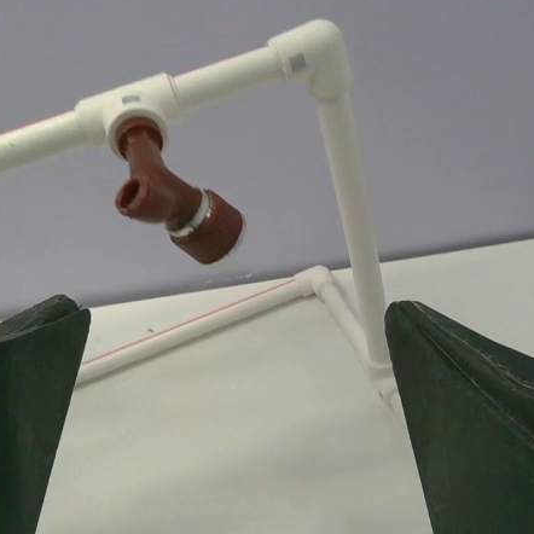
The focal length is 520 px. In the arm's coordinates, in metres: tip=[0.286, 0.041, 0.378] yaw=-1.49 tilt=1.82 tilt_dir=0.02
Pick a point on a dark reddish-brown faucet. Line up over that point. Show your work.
Dark reddish-brown faucet: pixel (156, 198)
Going straight down, the gripper lands: below the picture
Error right in the picture ≈ -0.041 m
Error up in the picture ≈ 0.095 m
Picture right, in the arm's axes = (cos(yaw), sin(yaw)) = (cos(-1.49), sin(-1.49)) = (0.081, -0.997)
Picture up, in the arm's axes = (-sin(yaw), cos(yaw)) = (0.997, 0.081)
Move = error right · picture right + error up · picture up = -0.041 · (0.081, -0.997) + 0.095 · (0.997, 0.081) = (0.091, 0.049) m
Goal = tip + move = (0.286, 0.041) + (0.091, 0.049) = (0.377, 0.090) m
Distance to move = √(0.091² + 0.049²) = 0.103 m
Lined up before moving (within 0.02 m)? 0.103 ≥ 0.02, so no
